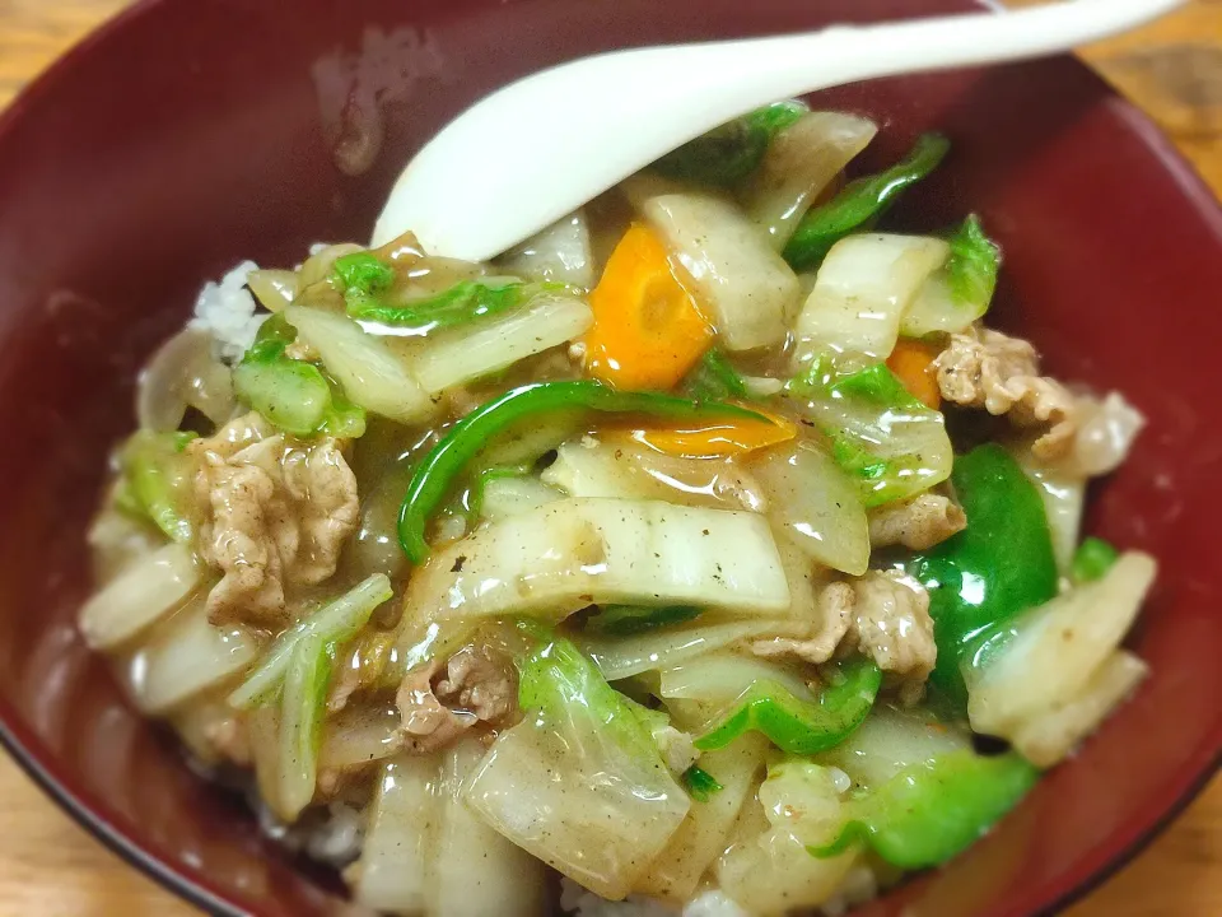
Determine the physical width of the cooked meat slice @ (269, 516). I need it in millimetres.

22 mm, roughly.

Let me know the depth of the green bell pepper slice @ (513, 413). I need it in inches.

Close to 7.5 in.

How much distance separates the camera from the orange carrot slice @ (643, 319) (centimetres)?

The camera is 19.8 cm from the orange carrot slice @ (643, 319).

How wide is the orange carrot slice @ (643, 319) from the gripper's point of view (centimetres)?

Somewhere near 1.6 cm.

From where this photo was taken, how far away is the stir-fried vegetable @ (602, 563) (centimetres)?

Looks like 17.8 cm.

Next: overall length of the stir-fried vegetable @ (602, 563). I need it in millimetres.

Approximately 49 mm.

